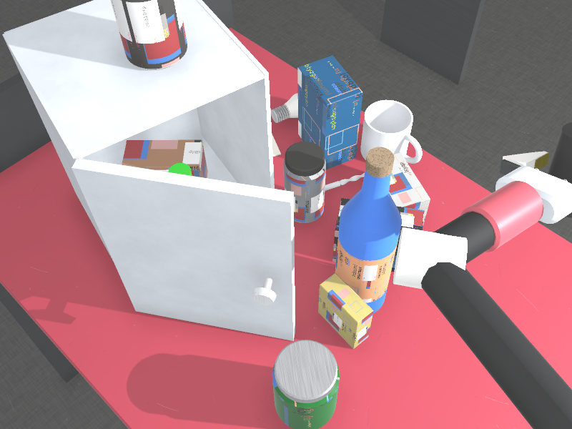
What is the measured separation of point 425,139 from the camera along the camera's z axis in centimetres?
209.4

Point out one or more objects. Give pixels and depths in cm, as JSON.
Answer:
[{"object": "mug", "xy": [389, 122], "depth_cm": 108.8}, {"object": "box", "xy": [329, 109], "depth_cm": 95.4}]

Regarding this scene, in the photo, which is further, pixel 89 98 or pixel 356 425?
pixel 356 425

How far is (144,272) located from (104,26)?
315mm

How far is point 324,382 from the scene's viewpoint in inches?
28.84

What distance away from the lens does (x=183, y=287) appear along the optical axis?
822 mm

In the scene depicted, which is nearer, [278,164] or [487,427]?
[487,427]

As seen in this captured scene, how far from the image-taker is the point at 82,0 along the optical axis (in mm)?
2578

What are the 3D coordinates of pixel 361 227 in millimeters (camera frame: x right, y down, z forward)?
(89, 15, 747)

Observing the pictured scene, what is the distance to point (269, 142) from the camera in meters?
0.828

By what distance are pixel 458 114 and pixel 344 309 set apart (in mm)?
1507

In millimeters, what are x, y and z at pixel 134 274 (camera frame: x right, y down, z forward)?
(-197, 78, 821)

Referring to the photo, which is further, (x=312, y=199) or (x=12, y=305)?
(x=12, y=305)

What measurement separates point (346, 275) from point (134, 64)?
1.230 ft

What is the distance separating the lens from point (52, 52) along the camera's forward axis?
76.4cm

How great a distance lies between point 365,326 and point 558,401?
38.6 centimetres

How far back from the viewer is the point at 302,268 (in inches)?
37.59

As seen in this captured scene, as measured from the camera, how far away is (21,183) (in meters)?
1.063
